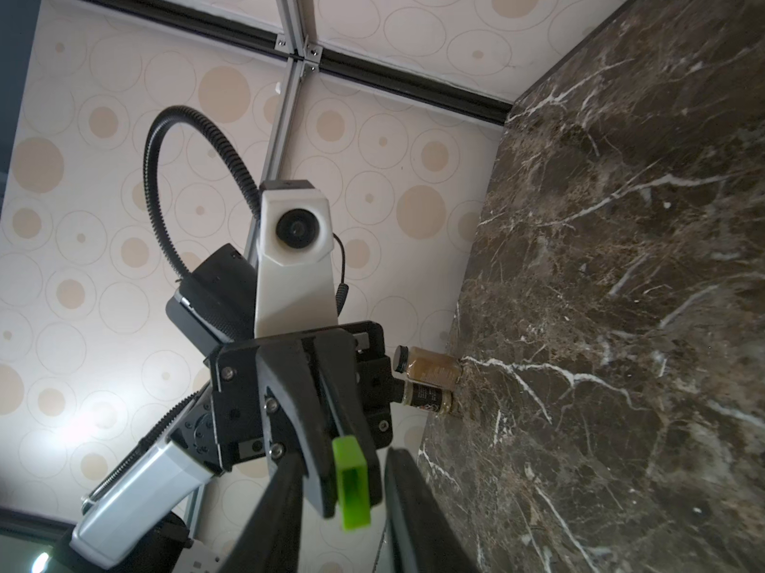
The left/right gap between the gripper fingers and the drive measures 0.1 centimetres right.
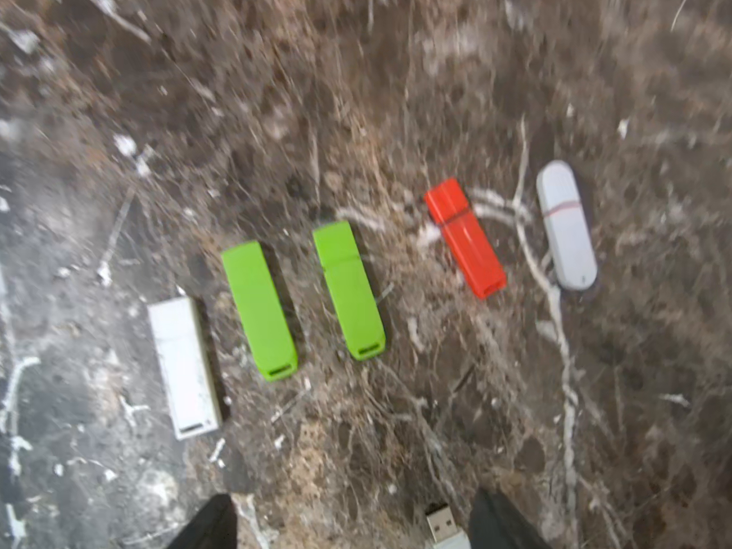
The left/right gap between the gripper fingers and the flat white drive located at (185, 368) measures 7.6 centimetres left.
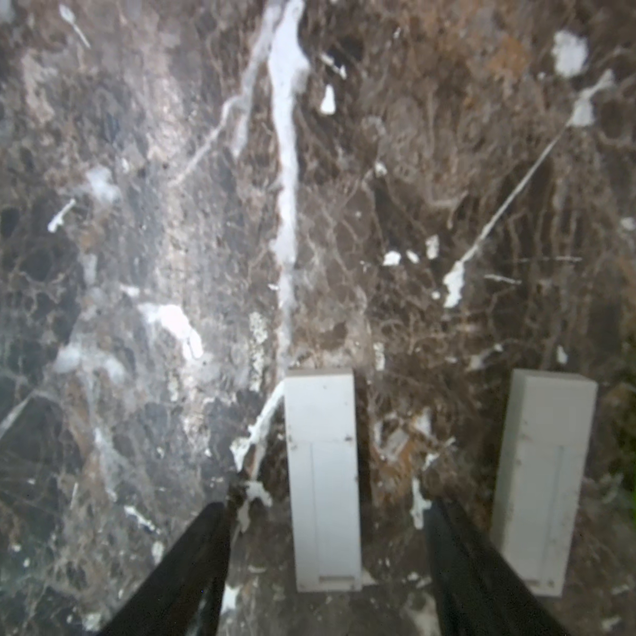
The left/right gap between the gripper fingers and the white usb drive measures 0.3 centimetres left.
